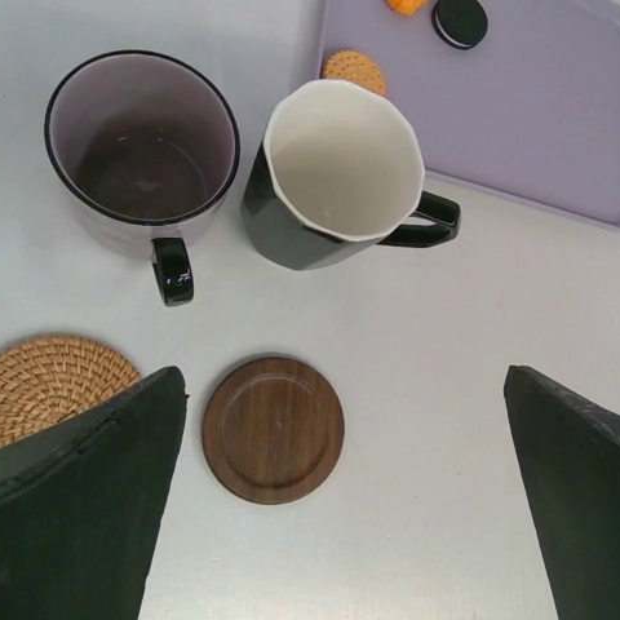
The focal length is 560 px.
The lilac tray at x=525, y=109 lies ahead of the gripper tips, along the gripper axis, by 342 millimetres.
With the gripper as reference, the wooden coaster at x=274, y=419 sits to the left.
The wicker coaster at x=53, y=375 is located 227 millimetres from the end effector's fingertips.
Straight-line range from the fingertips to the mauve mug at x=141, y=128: 250 millimetres.
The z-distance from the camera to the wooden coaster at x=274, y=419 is 346 millimetres.
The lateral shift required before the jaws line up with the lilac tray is 147 millimetres to the right.
